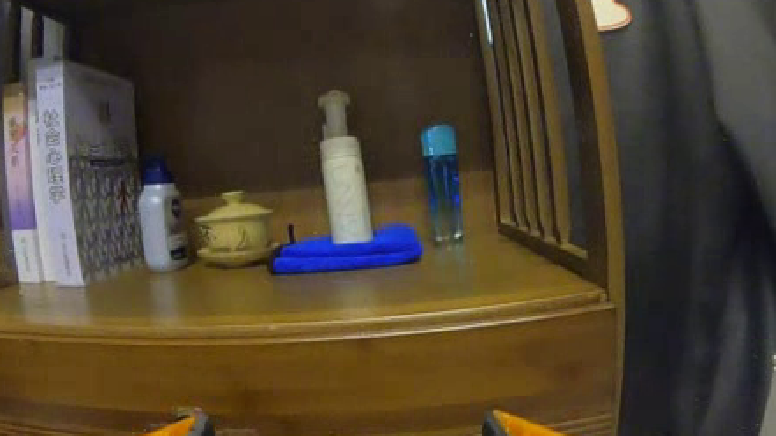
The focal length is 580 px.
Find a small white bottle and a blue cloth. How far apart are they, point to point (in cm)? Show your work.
Small white bottle: at (340, 150), depth ≈ 60.7 cm
Blue cloth: at (317, 255), depth ≈ 52.1 cm
Gap in the image plane ≈ 11.7 cm
Depth gap = 60.7 − 52.1 = 8.6 cm
Distance = √(gap in the image plane² + depth gap²) = √(11.7² + 8.6²) = 14.5 cm
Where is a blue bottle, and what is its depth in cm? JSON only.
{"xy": [442, 176], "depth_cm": 58.8}
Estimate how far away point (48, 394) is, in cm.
33.3
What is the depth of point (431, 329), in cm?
31.9
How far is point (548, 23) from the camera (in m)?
0.430
